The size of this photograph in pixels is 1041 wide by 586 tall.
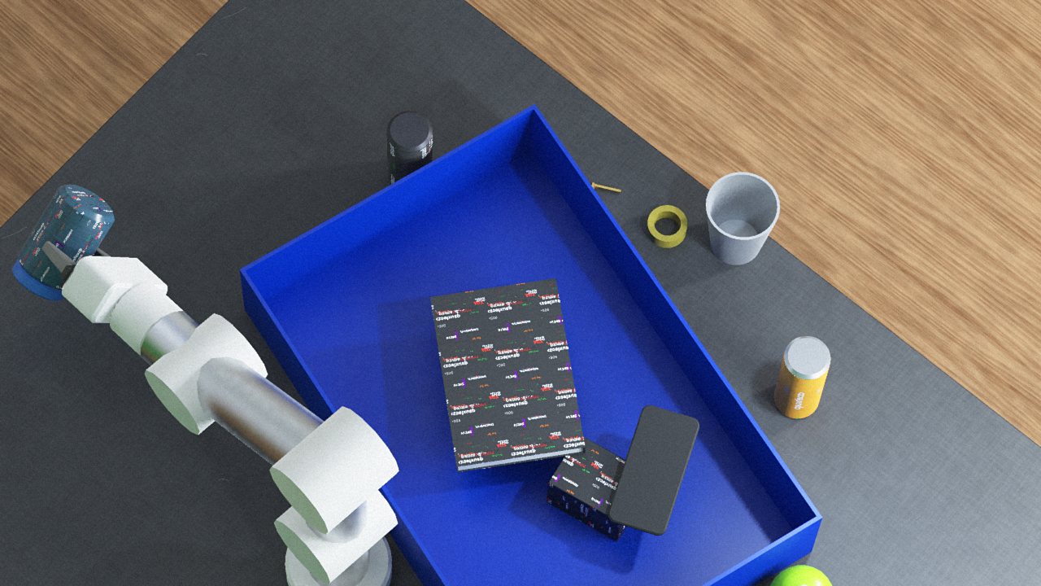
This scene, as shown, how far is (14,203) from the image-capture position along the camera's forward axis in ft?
16.881

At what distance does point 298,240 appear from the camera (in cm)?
408.0

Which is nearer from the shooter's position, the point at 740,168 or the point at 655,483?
the point at 655,483

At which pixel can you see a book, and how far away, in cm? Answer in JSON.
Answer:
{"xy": [507, 375], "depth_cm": 406.5}

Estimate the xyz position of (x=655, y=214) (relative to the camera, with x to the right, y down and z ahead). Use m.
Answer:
(0.161, -0.093, 4.215)

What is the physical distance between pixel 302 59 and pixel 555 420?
0.586m

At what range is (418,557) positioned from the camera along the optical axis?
3.985 meters

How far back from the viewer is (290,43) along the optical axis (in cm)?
431.1

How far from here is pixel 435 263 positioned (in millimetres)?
4201

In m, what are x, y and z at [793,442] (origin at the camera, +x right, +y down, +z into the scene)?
(0.317, 0.173, 4.128)

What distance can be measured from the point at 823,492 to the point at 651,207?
0.408 metres

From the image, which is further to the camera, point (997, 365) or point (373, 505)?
point (997, 365)

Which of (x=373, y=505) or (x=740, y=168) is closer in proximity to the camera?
(x=373, y=505)

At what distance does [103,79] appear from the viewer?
5225mm

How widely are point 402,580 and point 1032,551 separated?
72.5cm

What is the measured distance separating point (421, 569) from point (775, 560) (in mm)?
399

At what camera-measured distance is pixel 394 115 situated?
427.7 cm

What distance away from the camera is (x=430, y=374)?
4146mm
